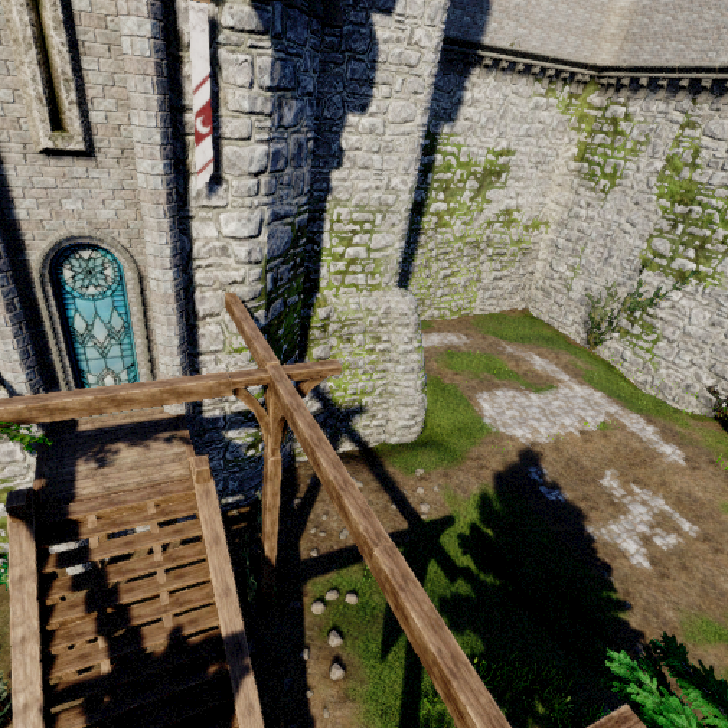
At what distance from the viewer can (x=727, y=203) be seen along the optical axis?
855 inches

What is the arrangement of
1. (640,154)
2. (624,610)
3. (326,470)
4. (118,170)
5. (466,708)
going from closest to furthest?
1. (466,708)
2. (326,470)
3. (118,170)
4. (624,610)
5. (640,154)

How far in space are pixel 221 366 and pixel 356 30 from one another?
9171 millimetres

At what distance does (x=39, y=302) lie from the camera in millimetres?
8582

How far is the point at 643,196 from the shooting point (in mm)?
24763

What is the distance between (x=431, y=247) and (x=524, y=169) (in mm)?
6765

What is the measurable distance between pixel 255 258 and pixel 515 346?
1898cm

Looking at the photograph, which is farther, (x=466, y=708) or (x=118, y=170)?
(x=118, y=170)

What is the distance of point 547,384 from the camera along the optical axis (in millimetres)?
23270

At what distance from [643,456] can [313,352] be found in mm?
14299

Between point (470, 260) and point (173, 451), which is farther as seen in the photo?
point (470, 260)

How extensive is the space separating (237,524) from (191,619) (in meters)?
5.86

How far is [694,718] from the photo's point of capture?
197 inches

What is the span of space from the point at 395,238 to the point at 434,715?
13.2 meters

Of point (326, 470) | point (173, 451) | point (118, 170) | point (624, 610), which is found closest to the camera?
point (326, 470)

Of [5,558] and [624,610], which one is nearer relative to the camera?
[5,558]

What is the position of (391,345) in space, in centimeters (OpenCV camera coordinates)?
(93, -63, 1690)

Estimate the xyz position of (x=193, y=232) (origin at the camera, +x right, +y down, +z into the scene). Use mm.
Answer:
(-3534, -2682, 9454)

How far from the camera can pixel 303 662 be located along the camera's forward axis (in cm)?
981

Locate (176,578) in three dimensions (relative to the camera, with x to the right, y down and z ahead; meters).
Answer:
(-3.34, 3.82, 7.74)

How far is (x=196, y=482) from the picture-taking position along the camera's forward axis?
8.41 m

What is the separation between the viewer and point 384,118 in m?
13.7

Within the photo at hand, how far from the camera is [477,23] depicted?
70.7ft
